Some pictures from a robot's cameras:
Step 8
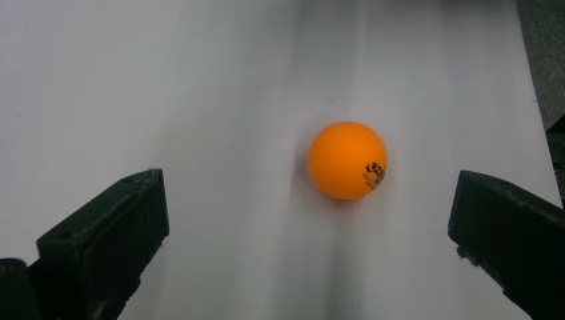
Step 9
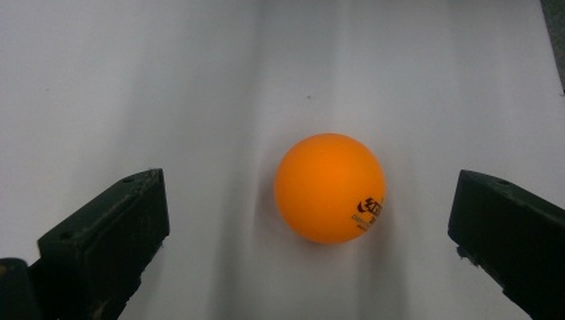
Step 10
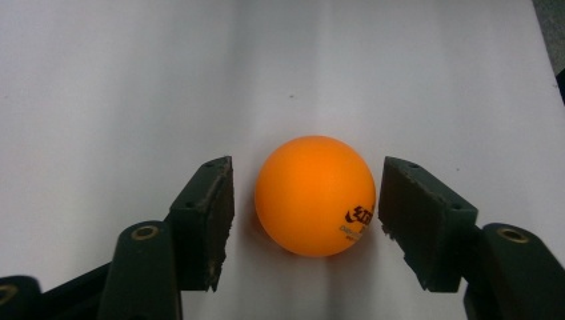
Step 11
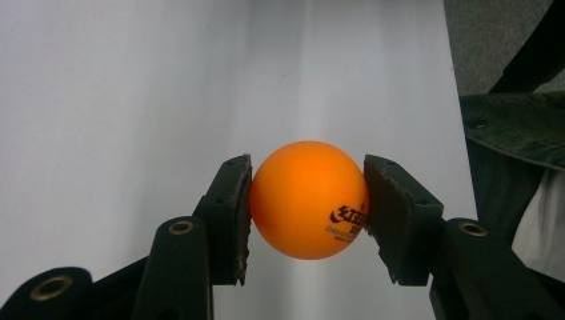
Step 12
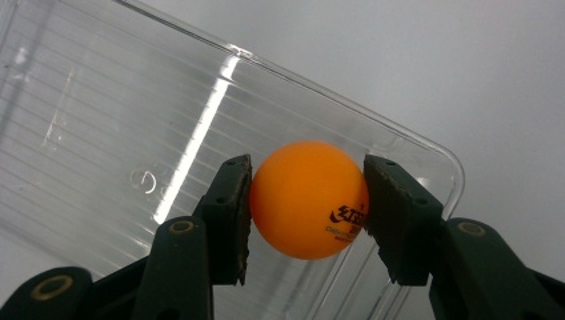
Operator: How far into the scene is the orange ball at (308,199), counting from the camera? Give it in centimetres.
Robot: 7.8 cm
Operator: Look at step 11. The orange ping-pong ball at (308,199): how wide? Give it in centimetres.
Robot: 3.6 cm
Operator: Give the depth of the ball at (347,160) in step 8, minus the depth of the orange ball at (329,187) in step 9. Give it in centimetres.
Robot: 4.2 cm
